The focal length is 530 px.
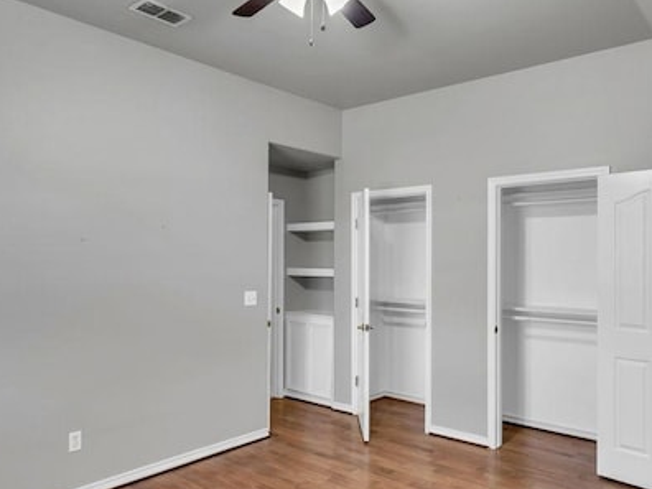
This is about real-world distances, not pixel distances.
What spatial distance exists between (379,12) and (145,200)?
1.98 meters

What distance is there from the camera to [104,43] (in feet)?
11.6

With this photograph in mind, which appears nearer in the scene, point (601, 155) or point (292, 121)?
point (601, 155)

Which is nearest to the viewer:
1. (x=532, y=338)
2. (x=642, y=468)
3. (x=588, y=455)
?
(x=642, y=468)

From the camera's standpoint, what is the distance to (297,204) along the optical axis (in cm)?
601

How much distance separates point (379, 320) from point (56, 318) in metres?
3.22

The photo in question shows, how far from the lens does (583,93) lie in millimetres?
3642

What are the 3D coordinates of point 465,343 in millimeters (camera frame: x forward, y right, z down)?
(4208, 1147, 811)

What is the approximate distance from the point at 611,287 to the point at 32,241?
3.63 metres

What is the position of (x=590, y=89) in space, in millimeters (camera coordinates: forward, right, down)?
(3608, 1886, -1101)

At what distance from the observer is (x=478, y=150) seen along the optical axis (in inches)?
165

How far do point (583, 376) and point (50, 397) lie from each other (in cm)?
391

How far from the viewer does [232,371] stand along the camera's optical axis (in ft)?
13.8

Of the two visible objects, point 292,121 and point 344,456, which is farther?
point 292,121

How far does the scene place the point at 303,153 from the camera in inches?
194

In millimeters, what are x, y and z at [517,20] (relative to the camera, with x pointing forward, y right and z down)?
(3082, 1155, -1341)

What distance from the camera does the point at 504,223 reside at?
4.54 m

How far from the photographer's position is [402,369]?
5514mm

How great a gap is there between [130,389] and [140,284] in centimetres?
70

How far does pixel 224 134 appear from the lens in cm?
420

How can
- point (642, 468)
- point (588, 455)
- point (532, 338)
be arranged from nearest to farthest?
point (642, 468) → point (588, 455) → point (532, 338)

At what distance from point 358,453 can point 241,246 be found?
6.11 feet

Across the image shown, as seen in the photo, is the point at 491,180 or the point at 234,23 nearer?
the point at 234,23
